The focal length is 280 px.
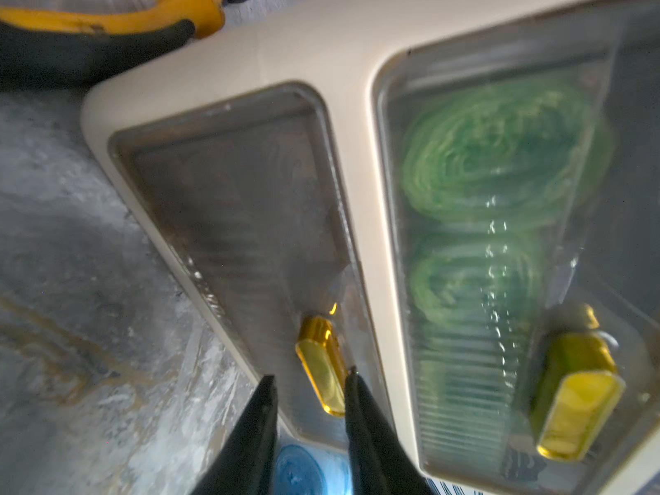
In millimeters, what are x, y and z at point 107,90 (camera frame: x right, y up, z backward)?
(-60, 39, -69)

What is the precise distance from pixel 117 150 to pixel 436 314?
0.338ft

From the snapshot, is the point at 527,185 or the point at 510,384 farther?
the point at 510,384

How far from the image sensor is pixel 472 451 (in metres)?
0.126

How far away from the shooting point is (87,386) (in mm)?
82

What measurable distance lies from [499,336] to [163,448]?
126mm

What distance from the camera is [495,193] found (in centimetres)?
6.4

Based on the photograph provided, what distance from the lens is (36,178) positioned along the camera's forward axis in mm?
69

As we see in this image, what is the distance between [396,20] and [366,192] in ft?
0.105

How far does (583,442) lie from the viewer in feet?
0.313

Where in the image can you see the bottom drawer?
[241, 239]

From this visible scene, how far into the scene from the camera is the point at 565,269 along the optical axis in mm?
71

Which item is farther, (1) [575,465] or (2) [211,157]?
(1) [575,465]

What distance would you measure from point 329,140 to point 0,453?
0.348ft

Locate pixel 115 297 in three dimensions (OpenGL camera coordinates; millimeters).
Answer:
(-72, -16, -89)

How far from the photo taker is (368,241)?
0.075m

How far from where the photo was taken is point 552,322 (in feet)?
0.263

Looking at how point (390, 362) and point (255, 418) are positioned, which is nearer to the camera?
point (255, 418)
